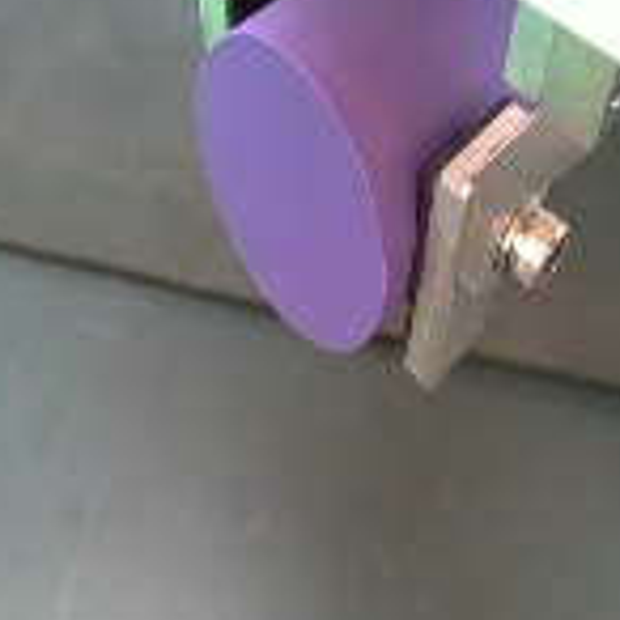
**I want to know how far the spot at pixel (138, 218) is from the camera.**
353 mm

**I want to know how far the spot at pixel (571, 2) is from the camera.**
76 mm

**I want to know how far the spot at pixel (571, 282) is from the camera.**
321 mm

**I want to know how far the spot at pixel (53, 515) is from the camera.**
294 mm

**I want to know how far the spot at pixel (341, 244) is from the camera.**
124 mm

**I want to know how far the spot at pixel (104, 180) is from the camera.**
354 mm

